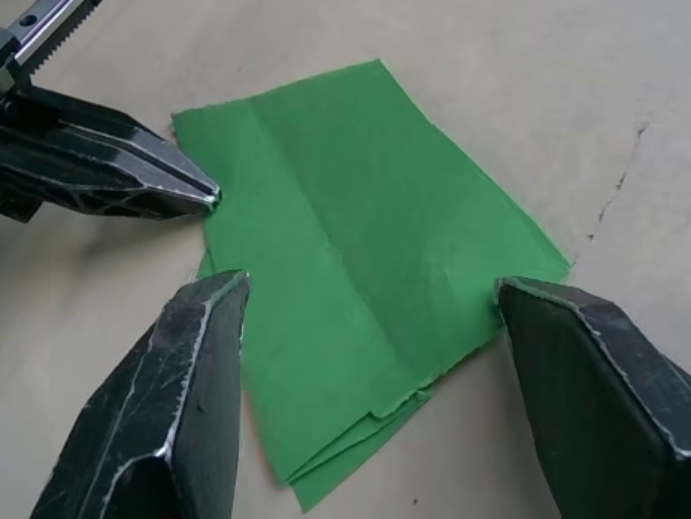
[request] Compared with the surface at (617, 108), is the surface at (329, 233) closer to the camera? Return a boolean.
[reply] False
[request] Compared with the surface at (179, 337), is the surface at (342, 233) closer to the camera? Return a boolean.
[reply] False
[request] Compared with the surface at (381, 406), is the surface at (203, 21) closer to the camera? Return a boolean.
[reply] False
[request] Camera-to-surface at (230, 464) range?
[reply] 8.2 centimetres.
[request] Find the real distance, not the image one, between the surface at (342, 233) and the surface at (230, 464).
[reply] 6.8 centimetres.
